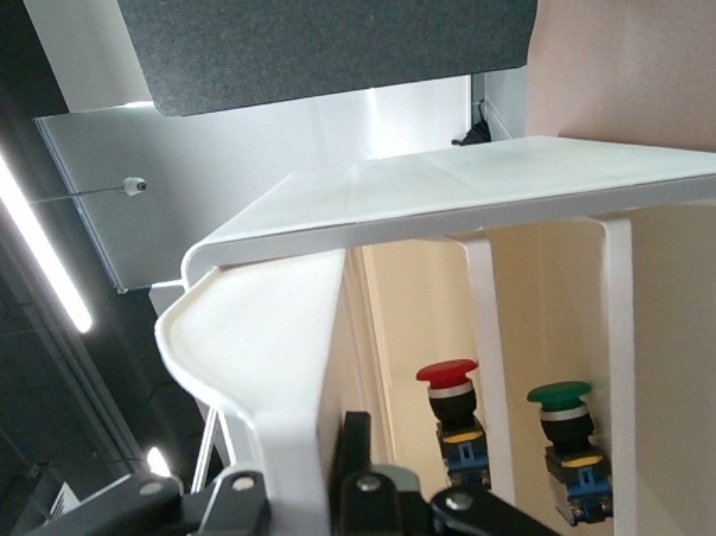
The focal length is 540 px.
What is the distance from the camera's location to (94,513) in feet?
0.348

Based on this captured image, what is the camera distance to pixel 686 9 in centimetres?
31.7

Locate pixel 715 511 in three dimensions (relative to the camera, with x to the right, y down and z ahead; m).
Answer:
(0.212, 0.145, 0.317)

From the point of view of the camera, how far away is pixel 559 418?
0.320m

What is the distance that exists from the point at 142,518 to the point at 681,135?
368 mm

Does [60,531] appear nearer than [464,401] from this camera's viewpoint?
Yes

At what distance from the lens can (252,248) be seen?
0.248m

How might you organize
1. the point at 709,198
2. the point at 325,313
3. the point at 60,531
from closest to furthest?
the point at 60,531 < the point at 325,313 < the point at 709,198

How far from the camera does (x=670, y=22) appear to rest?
13.20 inches

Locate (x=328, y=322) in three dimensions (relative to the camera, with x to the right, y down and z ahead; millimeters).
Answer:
(-9, 16, 163)

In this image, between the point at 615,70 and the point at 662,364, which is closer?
the point at 662,364

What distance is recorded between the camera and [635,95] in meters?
0.391

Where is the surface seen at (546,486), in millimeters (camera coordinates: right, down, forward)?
(117, 136, 334)

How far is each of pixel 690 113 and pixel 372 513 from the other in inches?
13.16

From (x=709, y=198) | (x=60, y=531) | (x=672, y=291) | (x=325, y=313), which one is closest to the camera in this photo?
(x=60, y=531)

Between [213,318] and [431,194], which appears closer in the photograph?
[213,318]

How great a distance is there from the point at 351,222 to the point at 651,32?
0.883 feet

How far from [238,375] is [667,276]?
0.784 feet

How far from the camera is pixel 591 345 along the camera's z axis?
305 millimetres

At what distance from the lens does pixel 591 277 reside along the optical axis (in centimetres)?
28.3

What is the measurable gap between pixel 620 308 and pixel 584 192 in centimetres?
6.5

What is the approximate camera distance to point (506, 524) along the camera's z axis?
0.104m

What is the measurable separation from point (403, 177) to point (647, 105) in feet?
0.605
